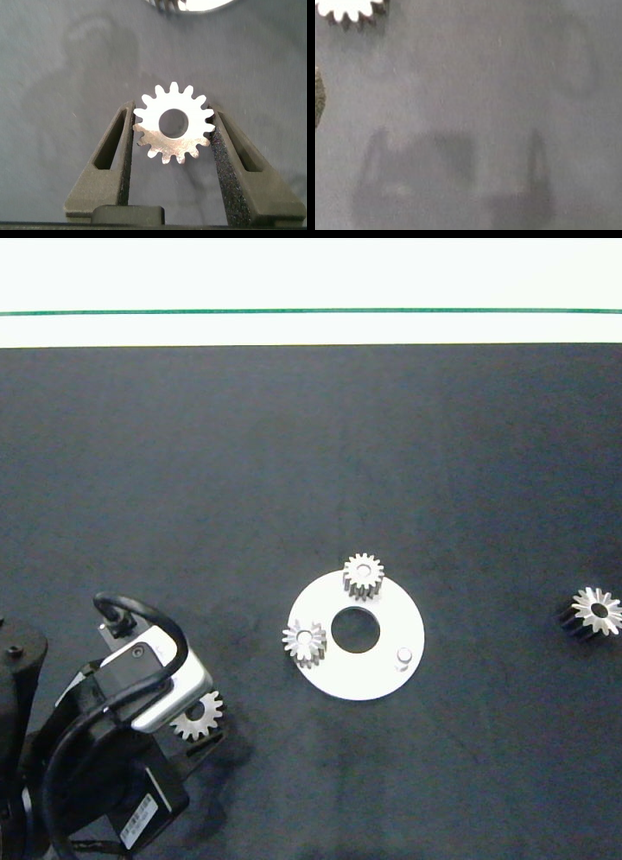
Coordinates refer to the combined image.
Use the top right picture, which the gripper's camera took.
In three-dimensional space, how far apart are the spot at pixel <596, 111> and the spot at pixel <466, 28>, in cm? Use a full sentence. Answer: A straight line from the spot at pixel <596, 111> to the spot at pixel <466, 28> would be 10.6 cm long.
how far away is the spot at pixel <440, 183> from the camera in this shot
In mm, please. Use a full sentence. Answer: The spot at pixel <440, 183> is at a depth of 316 mm.
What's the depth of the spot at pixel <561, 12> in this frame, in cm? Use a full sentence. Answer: In camera coordinates, the spot at pixel <561, 12> has a depth of 32.7 cm.
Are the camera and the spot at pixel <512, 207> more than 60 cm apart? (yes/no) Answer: No.
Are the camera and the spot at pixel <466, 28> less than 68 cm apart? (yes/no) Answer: Yes.
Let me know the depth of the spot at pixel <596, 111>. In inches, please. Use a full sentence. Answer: The spot at pixel <596, 111> lies at roughly 12.9 in from the camera.
